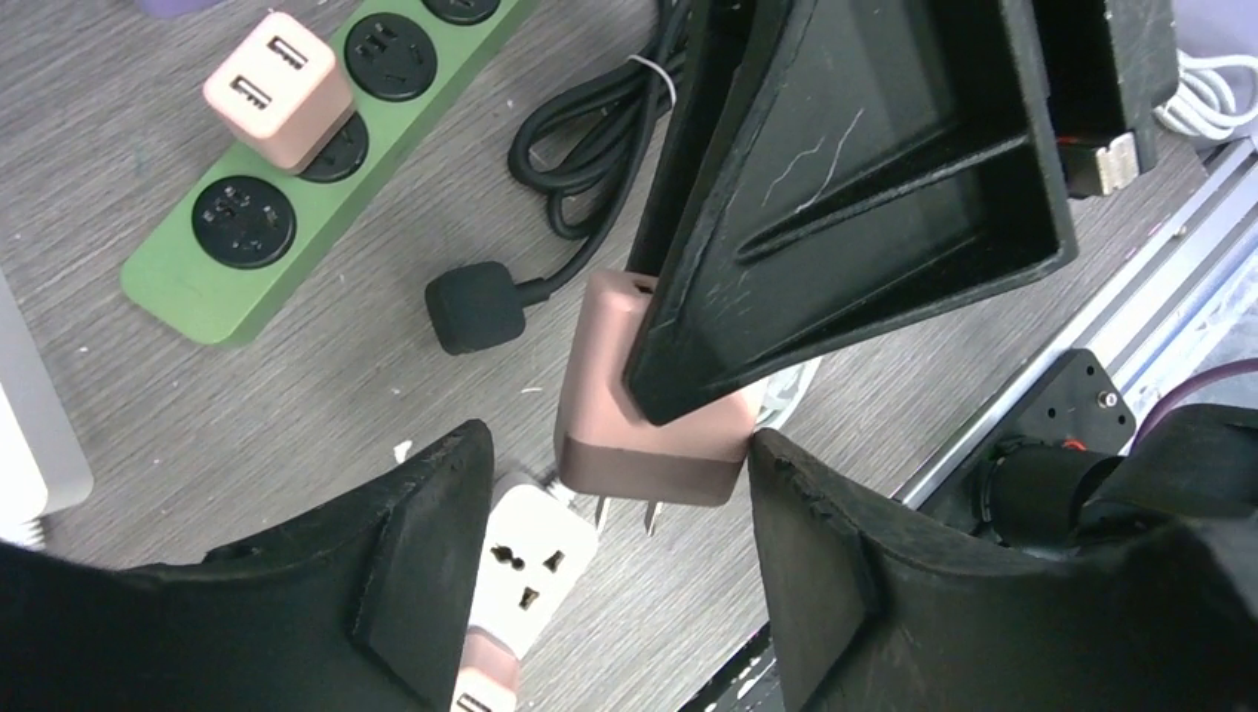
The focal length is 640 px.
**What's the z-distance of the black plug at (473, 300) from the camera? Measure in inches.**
Around 10.3 in

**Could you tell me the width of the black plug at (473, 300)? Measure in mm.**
Around 39 mm

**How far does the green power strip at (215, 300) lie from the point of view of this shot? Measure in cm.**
Around 24.5 cm

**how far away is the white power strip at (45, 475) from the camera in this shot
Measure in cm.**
Around 23.1 cm

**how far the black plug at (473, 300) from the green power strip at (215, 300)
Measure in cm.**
Around 9.7 cm

